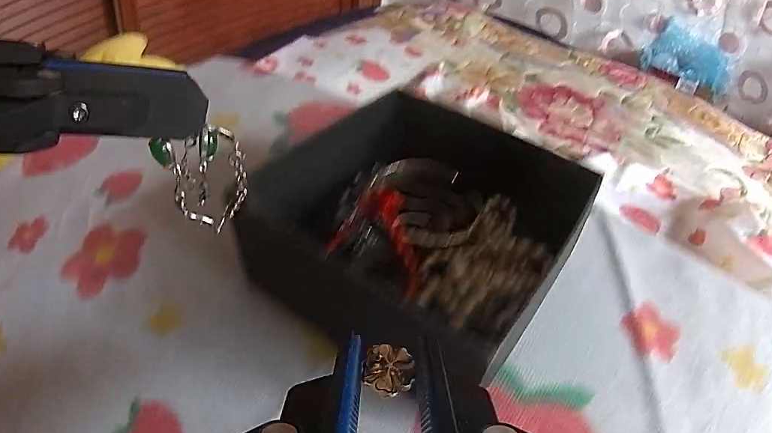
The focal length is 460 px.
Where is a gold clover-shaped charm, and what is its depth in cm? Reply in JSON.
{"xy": [389, 368], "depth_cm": 12.3}
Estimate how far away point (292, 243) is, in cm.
16.8
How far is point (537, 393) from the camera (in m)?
0.184
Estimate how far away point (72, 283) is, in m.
0.211
